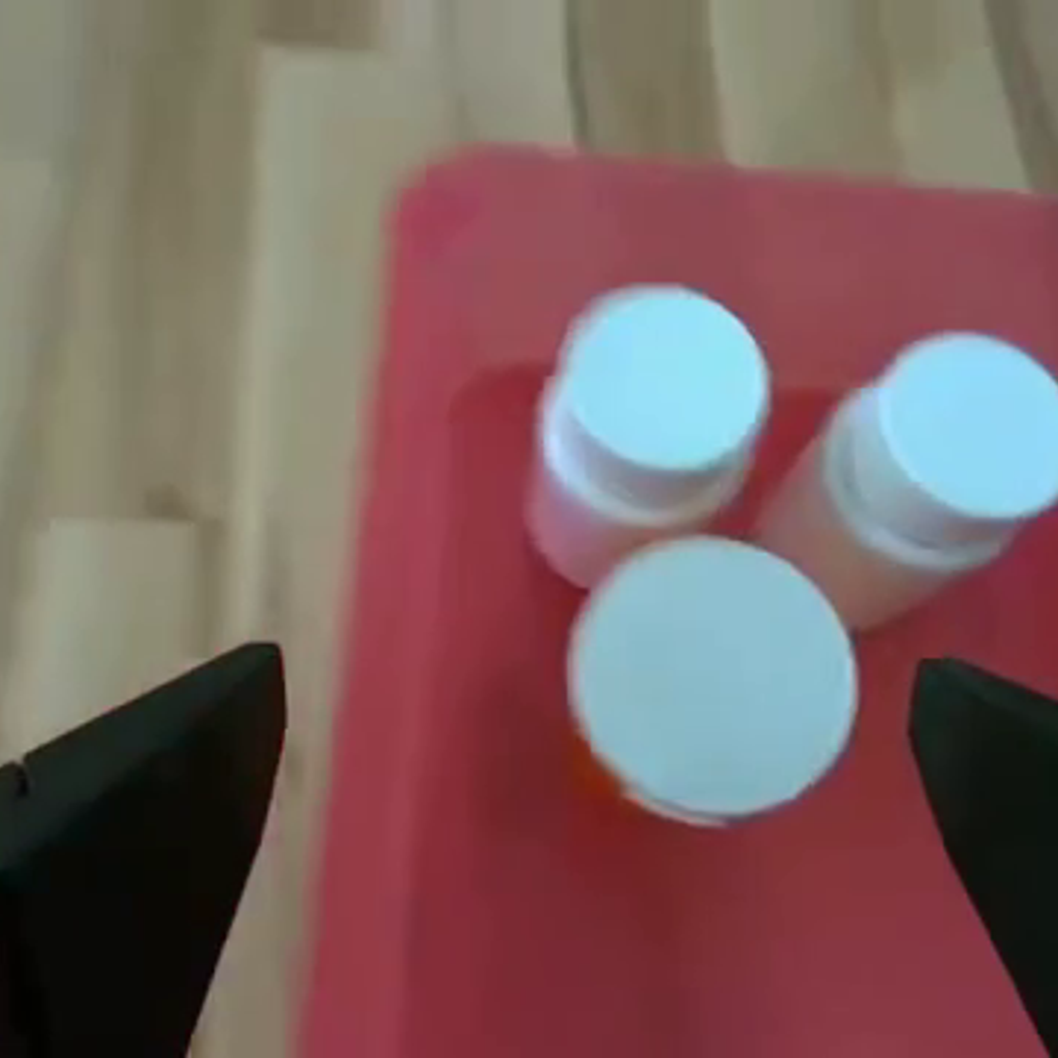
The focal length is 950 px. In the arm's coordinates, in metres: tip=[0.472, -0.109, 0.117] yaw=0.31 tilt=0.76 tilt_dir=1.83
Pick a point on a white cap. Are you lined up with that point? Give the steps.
White cap: pixel (712, 680)
Spot straight below the gripper: (552, 825)
Gap right in the image ≈ 0.023 m
Gap up in the image ≈ 0.015 m
Image right, in the arm's axes = (cos(yaw), sin(yaw)) = (cos(0.31), sin(0.31)) = (0.952, 0.305)
Image up, in the arm's axes = (-sin(yaw), cos(yaw)) = (-0.305, 0.952)
Move = gap right × image right + gap up × image up = 0.023 × (0.952, 0.305) + 0.015 × (-0.305, 0.952) = (0.017, 0.021) m
Target = tip + move = (0.472, -0.109) + (0.017, 0.021) = (0.489, -0.088) m
Length of the move = √(0.017² + 0.021²) = 0.027 m
Lined up (within 0.02 m)? 0.027 ≥ 0.02, so no
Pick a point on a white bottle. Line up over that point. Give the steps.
White bottle: pixel (941, 459)
Spot straight below the gripper: (552, 825)
Gap right in the image ≈ 0.065 m
Gap up in the image ≈ 0.054 m
Image right, in the arm's axes = (cos(yaw), sin(yaw)) = (cos(0.31), sin(0.31)) = (0.952, 0.305)
Image up, in the arm's axes = (-sin(yaw), cos(yaw)) = (-0.305, 0.952)
Move = gap right × image right + gap up × image up = 0.065 × (0.952, 0.305) + 0.054 × (-0.305, 0.952) = (0.045, 0.071) m
Target = tip + move = (0.472, -0.109) + (0.045, 0.071) = (0.517, -0.038) m
Length of the move = √(0.045² + 0.071²) = 0.084 m
Lined up before moving (within 0.02 m)? 0.084 ≥ 0.02, so no
